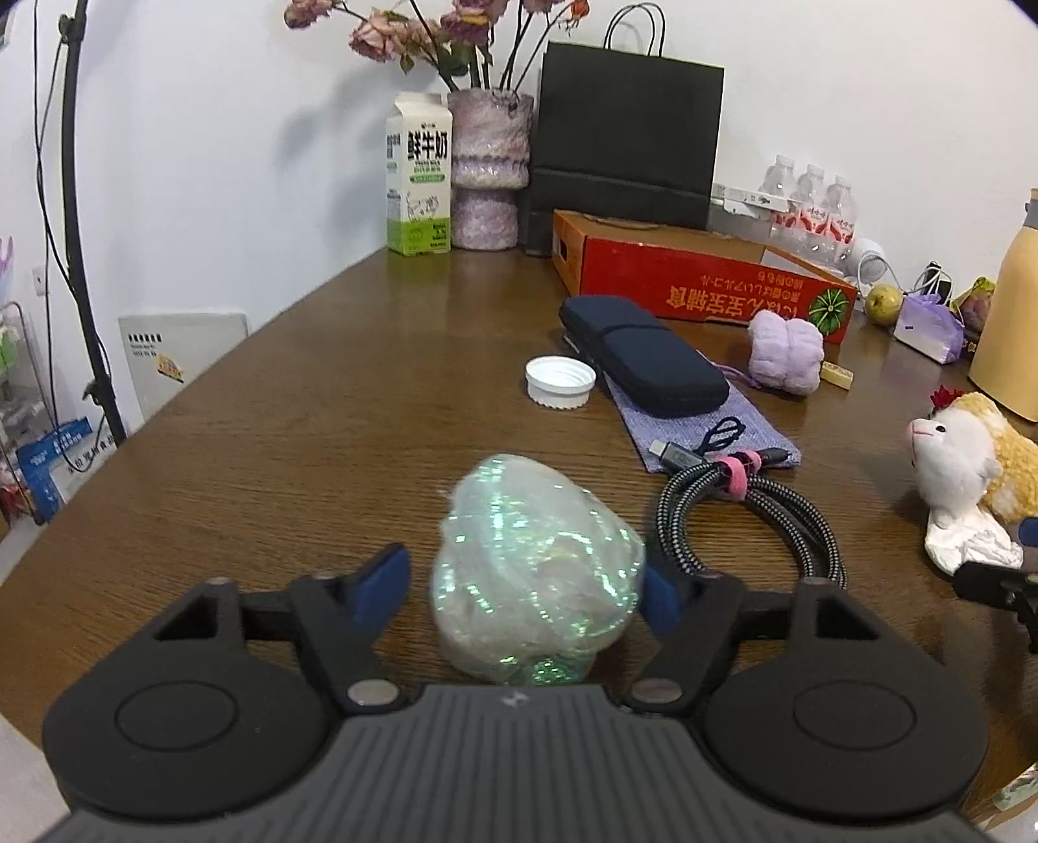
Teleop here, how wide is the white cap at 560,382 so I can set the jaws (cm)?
4.0
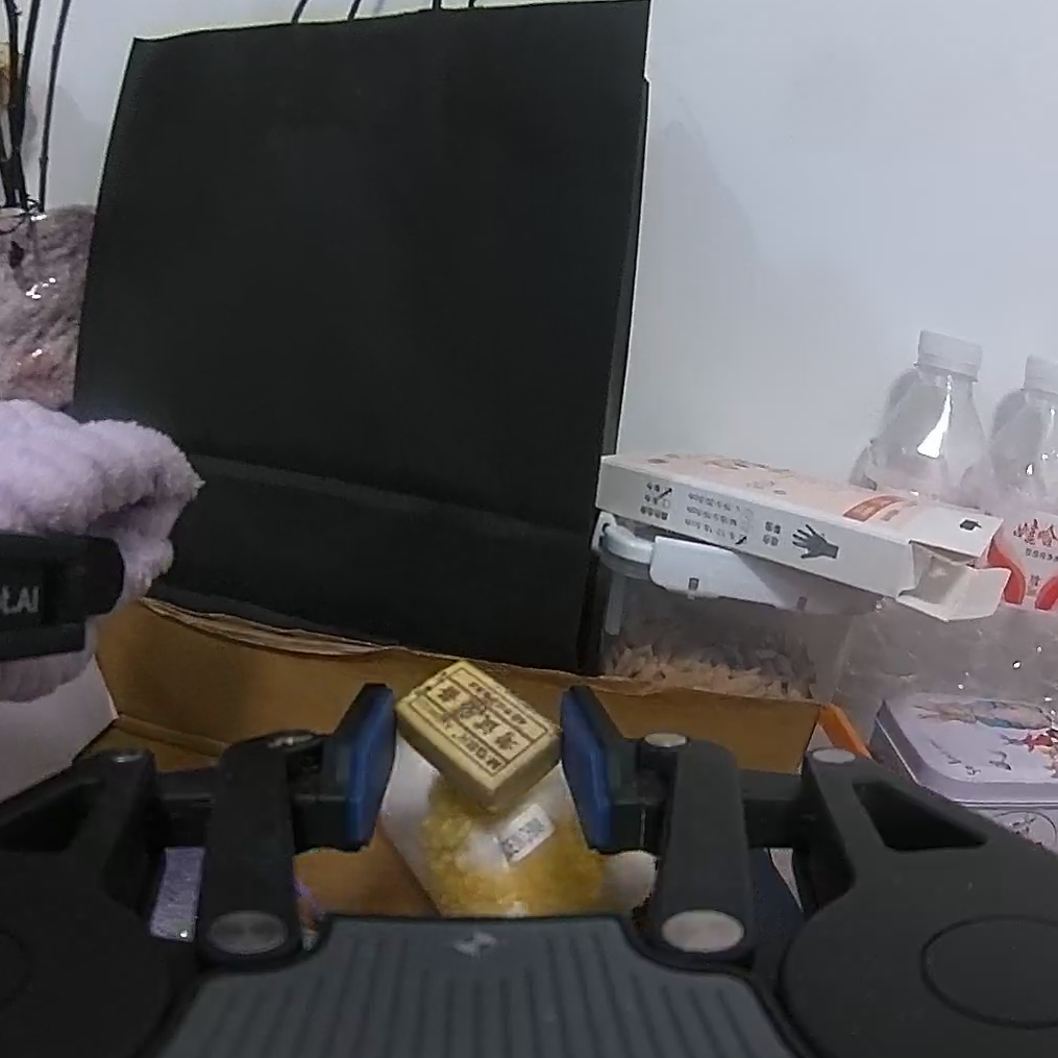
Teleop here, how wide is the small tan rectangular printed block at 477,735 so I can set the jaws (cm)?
3.0
